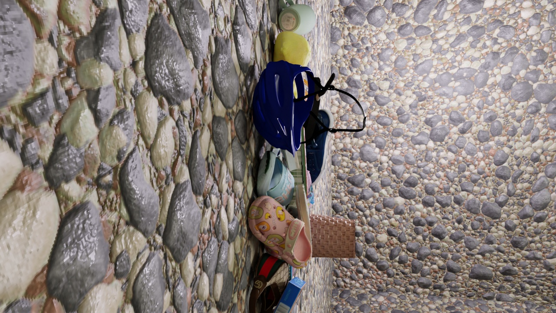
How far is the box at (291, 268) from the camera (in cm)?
116.8
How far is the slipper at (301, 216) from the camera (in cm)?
98.0
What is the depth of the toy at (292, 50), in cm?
99.8
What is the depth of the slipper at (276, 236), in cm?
83.6
